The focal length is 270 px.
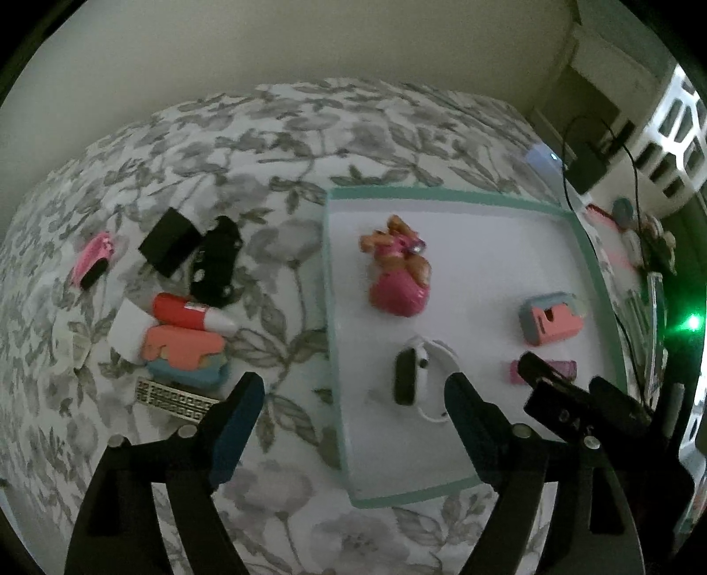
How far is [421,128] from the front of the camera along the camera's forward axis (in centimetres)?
29.5

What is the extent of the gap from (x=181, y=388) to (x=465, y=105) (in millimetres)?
552

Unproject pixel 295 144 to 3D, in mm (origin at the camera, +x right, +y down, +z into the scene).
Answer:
(-64, -180, 265)

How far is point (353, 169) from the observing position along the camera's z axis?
0.833 feet

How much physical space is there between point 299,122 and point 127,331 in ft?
0.994

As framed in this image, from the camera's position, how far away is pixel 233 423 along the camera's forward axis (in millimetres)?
80

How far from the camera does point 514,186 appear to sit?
0.908 feet

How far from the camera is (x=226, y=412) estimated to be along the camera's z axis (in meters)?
0.082

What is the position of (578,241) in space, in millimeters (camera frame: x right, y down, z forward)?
(272, -75, 236)

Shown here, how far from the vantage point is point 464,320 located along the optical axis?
0.207 meters

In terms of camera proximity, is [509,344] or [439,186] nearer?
[509,344]

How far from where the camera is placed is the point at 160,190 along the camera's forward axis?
22.6 cm

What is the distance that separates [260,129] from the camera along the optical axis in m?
0.279

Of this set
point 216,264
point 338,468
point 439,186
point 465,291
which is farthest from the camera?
point 439,186

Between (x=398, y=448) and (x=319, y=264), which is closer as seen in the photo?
(x=398, y=448)

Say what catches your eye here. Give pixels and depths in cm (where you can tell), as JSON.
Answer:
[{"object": "black toy car", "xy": [217, 261], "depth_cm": 18.8}, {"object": "pink lighter", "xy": [564, 368]}, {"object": "white smartwatch", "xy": [420, 376], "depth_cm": 15.6}, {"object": "pink dog toy", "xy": [400, 277], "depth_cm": 17.3}, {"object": "black block", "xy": [170, 241], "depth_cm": 18.9}, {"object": "pink clip", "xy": [93, 259]}]

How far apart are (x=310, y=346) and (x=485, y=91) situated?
59.7cm

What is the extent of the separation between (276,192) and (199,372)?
17.8 centimetres
